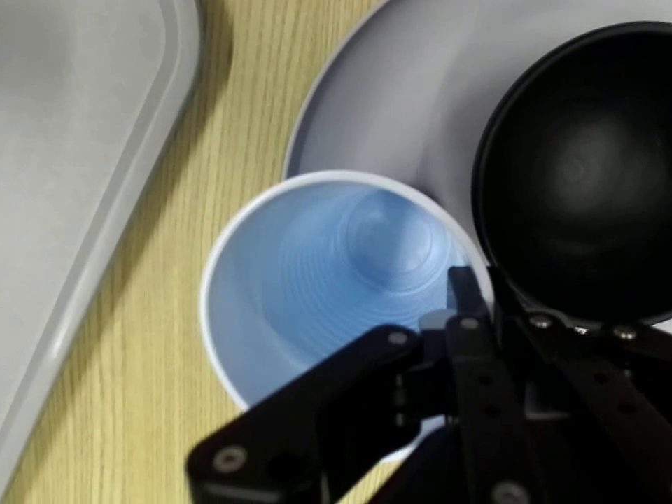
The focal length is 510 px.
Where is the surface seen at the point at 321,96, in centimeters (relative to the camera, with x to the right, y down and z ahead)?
(-0.6, -7.4, 24.2)

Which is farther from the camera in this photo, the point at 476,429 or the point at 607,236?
the point at 607,236

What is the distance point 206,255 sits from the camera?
0.282 m

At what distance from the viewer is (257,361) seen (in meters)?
0.189

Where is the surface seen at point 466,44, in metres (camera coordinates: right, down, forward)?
(0.062, -0.099, 0.237)

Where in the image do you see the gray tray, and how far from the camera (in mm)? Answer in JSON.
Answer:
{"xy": [35, 244], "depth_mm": 282}

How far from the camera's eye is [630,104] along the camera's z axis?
224mm

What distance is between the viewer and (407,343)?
117 millimetres

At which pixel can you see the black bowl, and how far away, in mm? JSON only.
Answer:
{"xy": [631, 174], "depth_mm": 238}

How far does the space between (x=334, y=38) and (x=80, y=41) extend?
0.388ft

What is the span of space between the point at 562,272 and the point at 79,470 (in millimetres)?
306

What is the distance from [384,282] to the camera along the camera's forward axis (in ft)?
0.851

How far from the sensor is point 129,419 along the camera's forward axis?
31.7cm

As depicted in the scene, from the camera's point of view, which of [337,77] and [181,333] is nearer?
[337,77]

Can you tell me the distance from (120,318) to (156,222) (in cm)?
6.1

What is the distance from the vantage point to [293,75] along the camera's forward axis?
0.251 m

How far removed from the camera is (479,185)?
0.643 feet

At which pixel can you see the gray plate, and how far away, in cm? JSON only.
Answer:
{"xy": [379, 104], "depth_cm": 24.7}

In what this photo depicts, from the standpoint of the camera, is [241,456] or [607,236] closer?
[241,456]

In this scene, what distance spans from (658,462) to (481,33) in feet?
0.697
